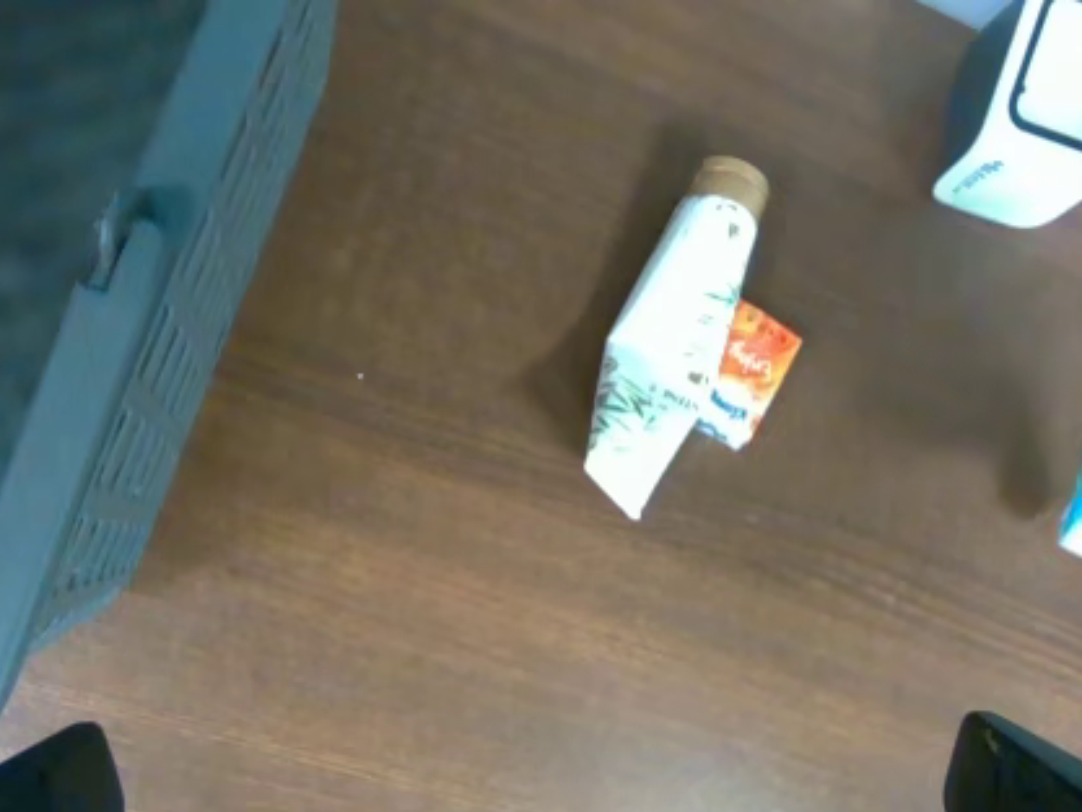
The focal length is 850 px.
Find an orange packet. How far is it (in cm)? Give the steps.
Position in the image: (758, 354)
Endpoints: (714, 436), (772, 320)
Apparent span = sqrt((772 - 714)^2 + (436 - 320)^2) = 130 px
True span: about 7.9 cm
Depth = focal length * true span / apparent span = 850 * 7.9 / 130 = 51.7 cm
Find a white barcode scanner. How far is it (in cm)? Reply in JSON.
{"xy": [1046, 68], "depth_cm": 51.3}
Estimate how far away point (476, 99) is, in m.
0.517
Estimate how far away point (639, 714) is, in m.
0.487
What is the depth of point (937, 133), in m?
0.583
